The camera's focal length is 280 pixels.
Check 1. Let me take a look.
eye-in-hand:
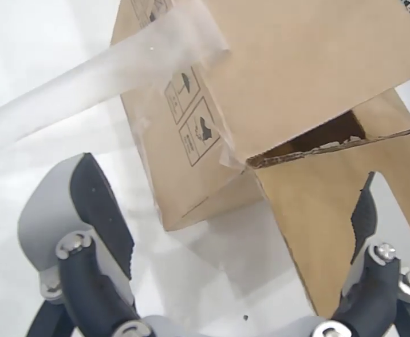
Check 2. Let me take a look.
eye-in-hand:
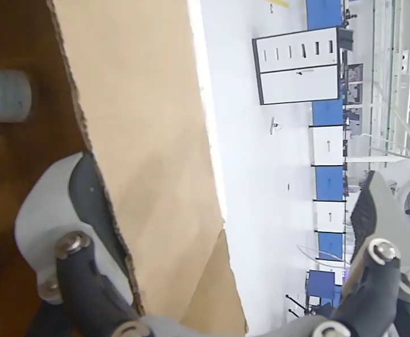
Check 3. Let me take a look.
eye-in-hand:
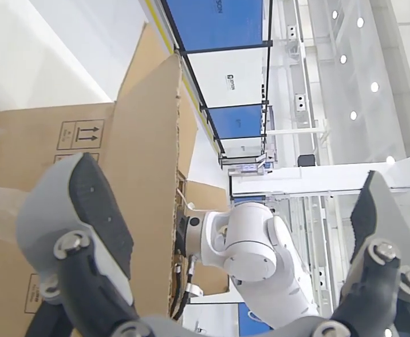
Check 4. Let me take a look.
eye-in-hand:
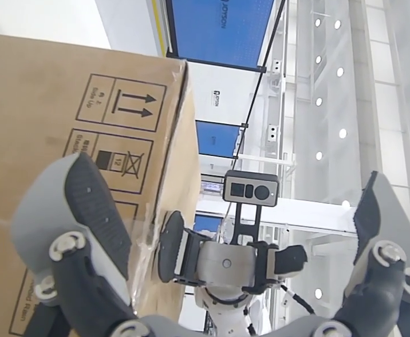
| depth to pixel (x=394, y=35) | 4839 mm |
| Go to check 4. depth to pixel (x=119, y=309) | 72 mm |
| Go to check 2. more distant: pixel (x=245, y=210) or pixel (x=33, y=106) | pixel (x=245, y=210) |
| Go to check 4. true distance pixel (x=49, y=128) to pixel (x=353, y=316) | 176 mm |
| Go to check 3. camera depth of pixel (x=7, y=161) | 304 mm |
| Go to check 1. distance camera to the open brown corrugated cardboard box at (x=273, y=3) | 171 mm |
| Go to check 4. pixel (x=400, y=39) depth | 4757 mm |
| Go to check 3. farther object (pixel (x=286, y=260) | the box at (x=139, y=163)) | pixel (x=286, y=260) |
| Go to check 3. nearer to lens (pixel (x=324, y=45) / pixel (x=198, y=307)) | pixel (x=198, y=307) |
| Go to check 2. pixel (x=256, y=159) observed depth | 2946 mm |
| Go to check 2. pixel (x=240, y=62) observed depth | 2510 mm |
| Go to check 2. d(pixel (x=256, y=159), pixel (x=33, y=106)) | 2800 mm |
